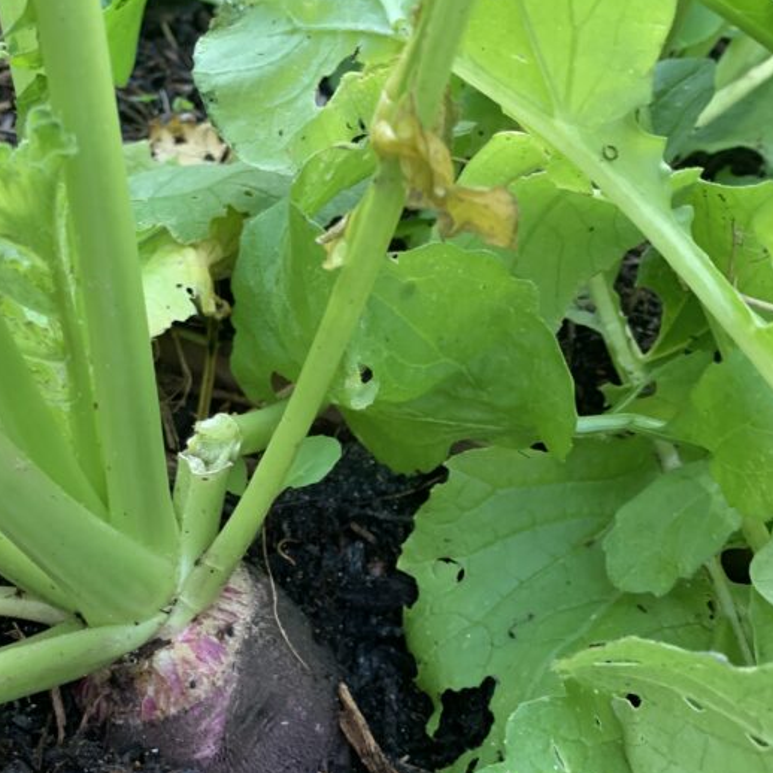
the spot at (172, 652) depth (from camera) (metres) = 0.597
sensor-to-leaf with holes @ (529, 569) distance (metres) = 0.621
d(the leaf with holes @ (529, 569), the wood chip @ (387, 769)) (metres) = 0.082
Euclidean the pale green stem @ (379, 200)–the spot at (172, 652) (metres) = 0.174
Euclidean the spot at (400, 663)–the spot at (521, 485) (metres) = 0.073
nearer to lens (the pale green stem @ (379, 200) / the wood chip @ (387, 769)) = pale green stem
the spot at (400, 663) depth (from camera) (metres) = 0.635
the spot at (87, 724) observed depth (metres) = 0.600
